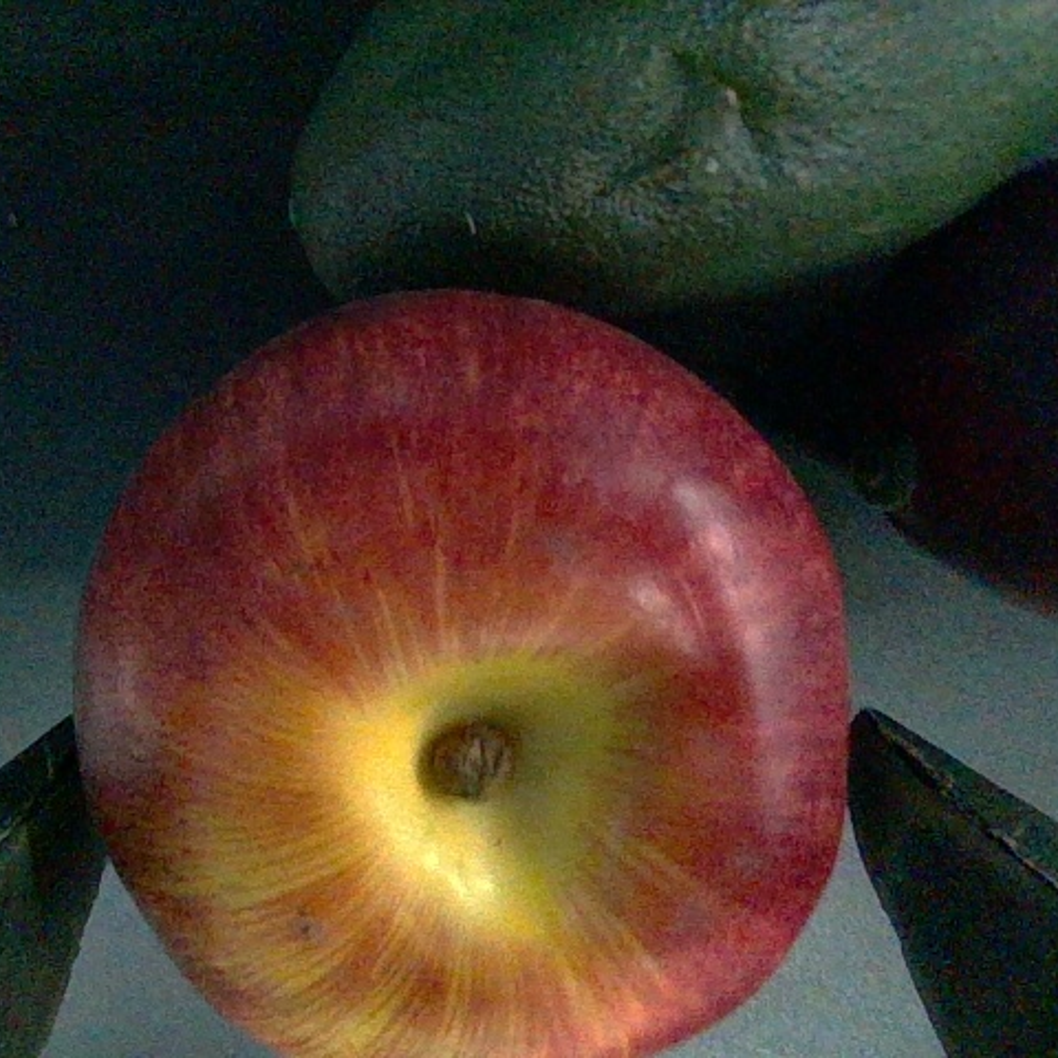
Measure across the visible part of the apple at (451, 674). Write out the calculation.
Actual span ≈ 6.6 cm
Endpoints: (78, 674), (845, 674)
Span in the image = 845 - 78 = 767 px
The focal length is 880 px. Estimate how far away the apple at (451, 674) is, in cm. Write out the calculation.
Distance from the camera = focal length · actual span / span in the image = 880 · 6.6 / 767 = 7.6 cm
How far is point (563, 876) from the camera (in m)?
0.072
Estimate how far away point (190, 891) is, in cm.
7.2
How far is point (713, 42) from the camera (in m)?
0.073
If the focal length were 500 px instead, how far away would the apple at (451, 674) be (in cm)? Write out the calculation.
Distance from the camera = focal length · actual span / span in the image = 500 · 6.6 / 767 = 4.3 cm
